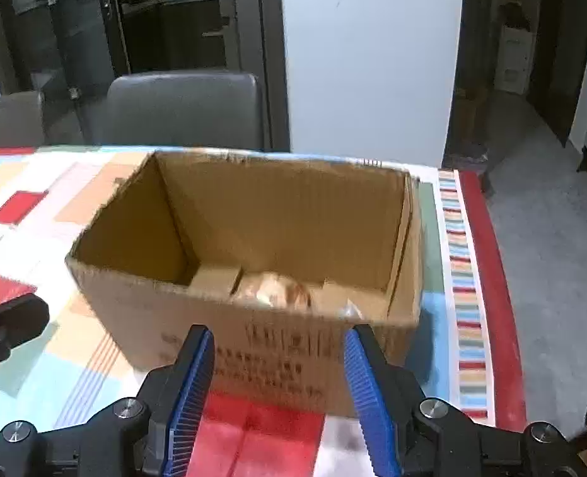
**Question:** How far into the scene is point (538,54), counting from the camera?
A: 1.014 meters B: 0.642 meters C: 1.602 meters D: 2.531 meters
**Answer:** D: 2.531 meters

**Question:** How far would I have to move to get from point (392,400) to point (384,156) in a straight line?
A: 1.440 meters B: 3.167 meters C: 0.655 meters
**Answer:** A: 1.440 meters

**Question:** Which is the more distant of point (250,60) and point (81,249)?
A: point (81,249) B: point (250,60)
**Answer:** B: point (250,60)

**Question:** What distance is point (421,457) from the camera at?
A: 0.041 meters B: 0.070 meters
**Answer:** B: 0.070 meters

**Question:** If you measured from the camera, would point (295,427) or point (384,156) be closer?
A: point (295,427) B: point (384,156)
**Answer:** A: point (295,427)

